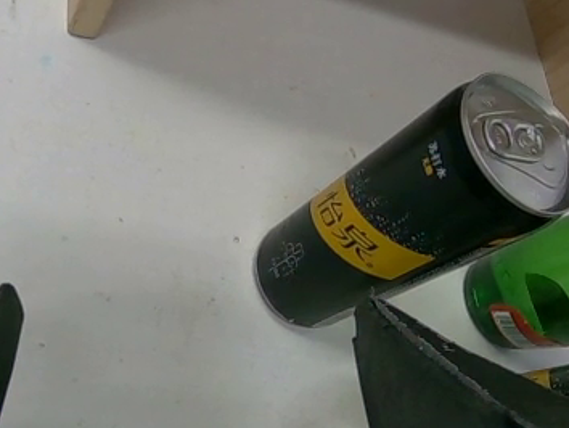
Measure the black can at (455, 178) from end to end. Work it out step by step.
Real span ≈ 14.9 cm
Endpoints: (256, 278), (567, 122)
Span in the image = √((567 - 256)² + (278 - 122)²) = 348 px
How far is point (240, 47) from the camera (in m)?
0.37
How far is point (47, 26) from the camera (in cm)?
31.5
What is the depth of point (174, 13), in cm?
35.4
